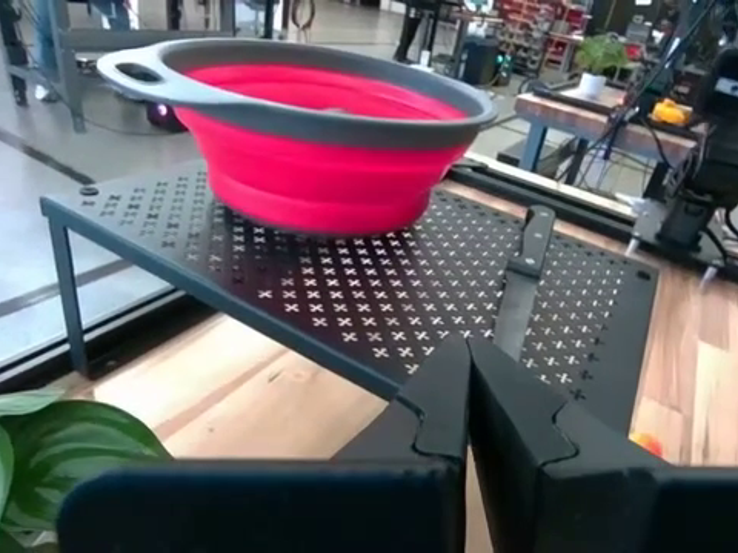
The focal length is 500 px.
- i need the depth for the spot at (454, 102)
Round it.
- 13 in
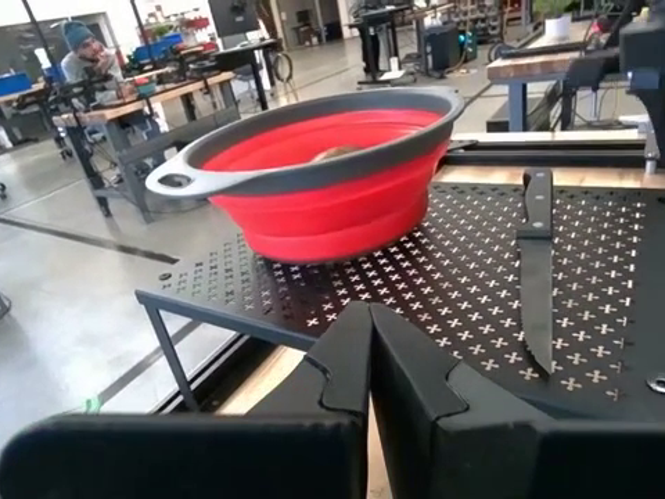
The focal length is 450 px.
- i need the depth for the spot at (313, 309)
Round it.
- 10 in
